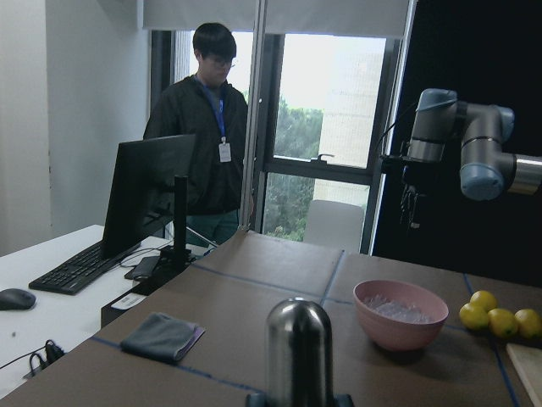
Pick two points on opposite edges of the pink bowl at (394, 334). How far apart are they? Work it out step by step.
True span ≈ 18.3 cm
Opposite edges: (357, 315), (447, 315)
Span in the image = 447 - 357 = 90 px
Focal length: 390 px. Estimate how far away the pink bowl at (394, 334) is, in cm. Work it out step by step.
Distance from the camera = focal length · true span / span in the image = 390 · 18.3 / 90 = 79.3 cm
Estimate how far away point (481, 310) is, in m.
0.934
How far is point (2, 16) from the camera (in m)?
1.998
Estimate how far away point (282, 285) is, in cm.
108.5
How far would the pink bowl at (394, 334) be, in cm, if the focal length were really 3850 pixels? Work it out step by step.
Distance from the camera = focal length · true span / span in the image = 3850 · 18.3 / 90 = 782.8 cm
